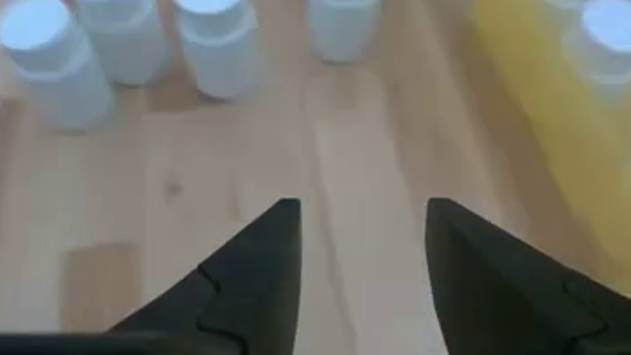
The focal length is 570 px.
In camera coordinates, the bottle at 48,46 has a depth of 263 millimetres.
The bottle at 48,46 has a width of 38 millimetres.
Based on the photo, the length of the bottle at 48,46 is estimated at 75 millimetres.
